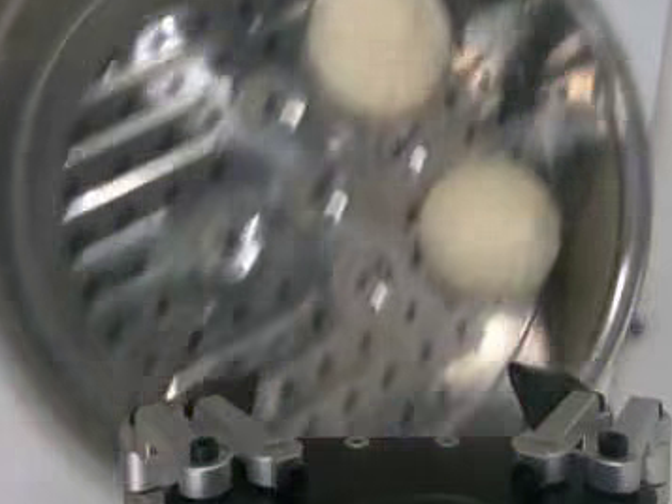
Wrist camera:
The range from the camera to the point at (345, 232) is 32.7 centimetres.
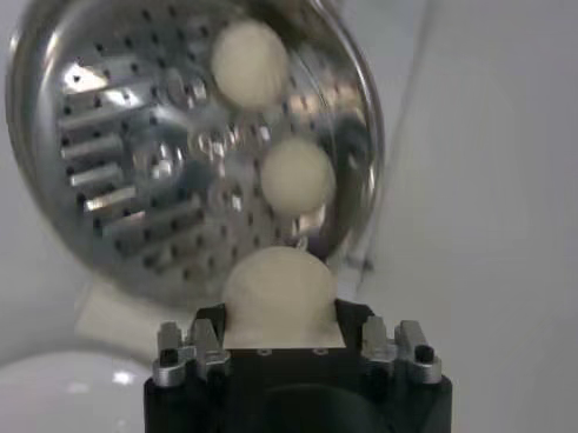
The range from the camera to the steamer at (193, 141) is 35.3 centimetres.
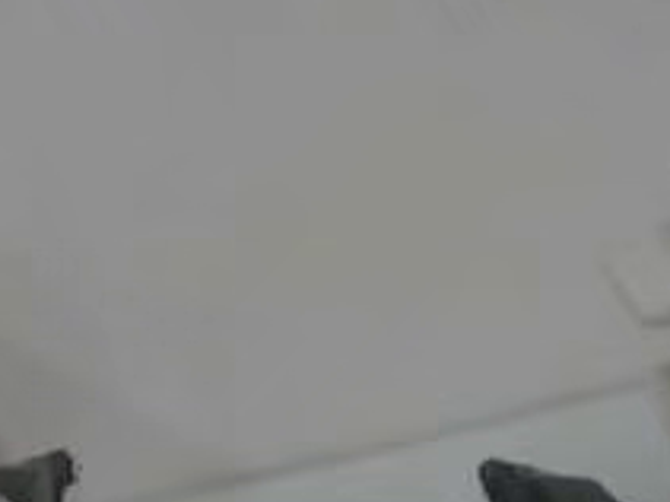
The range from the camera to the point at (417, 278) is 72.4 centimetres.
